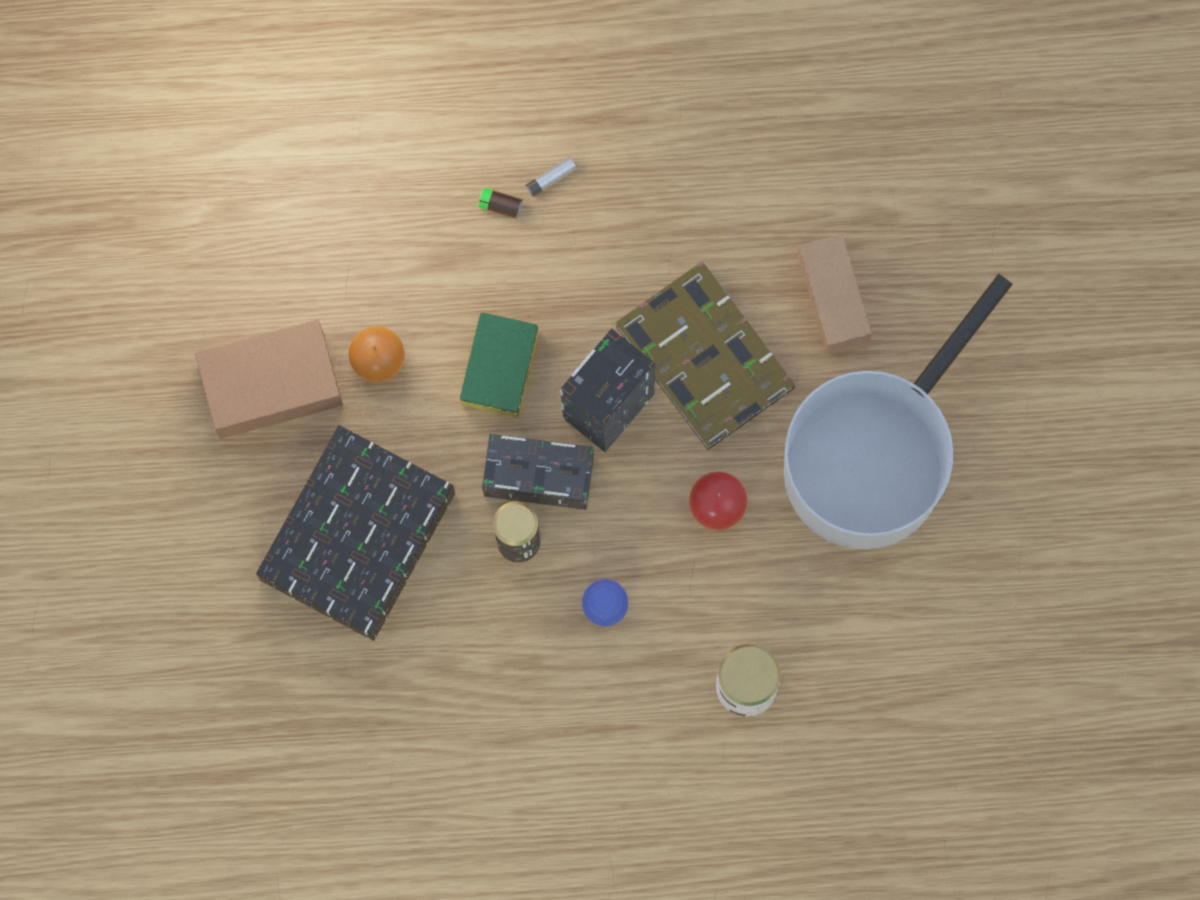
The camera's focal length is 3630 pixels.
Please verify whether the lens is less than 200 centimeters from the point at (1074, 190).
no
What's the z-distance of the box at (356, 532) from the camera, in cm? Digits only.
436
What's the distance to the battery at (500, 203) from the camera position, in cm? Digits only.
447
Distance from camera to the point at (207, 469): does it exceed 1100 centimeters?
no
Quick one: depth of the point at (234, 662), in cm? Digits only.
439
